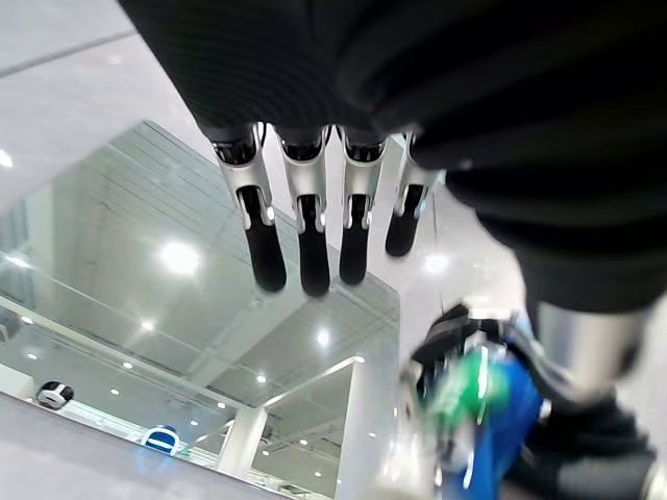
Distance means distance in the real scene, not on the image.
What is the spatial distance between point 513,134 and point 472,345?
0.533 ft

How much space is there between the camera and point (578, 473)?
14.1cm

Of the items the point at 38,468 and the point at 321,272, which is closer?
the point at 321,272

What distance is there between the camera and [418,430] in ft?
0.543

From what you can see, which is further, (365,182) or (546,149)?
(365,182)

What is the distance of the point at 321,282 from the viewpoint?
0.158 meters

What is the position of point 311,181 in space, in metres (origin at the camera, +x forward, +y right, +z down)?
(0.138, -0.014, -0.038)

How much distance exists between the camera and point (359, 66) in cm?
5.5

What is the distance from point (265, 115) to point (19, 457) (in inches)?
19.01

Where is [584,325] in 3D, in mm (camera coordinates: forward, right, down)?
(132, 99, 23)

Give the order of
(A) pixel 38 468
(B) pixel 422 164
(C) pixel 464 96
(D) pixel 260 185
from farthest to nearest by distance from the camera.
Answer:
(A) pixel 38 468 > (D) pixel 260 185 > (B) pixel 422 164 > (C) pixel 464 96

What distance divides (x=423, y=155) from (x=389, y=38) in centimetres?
3.3

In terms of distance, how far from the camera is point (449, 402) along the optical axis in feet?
0.555

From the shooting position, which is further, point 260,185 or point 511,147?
point 260,185

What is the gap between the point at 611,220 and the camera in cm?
7.0

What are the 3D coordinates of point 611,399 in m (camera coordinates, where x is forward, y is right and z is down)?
(0.155, 0.129, 0.062)

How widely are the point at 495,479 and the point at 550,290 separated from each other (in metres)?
0.090

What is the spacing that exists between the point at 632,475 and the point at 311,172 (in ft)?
0.735

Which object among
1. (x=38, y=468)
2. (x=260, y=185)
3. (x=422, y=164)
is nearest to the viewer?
(x=422, y=164)

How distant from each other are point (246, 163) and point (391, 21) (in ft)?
0.262

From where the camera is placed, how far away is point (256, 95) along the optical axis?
62mm

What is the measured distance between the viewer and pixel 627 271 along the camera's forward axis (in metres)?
0.087

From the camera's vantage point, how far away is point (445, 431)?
0.522 feet
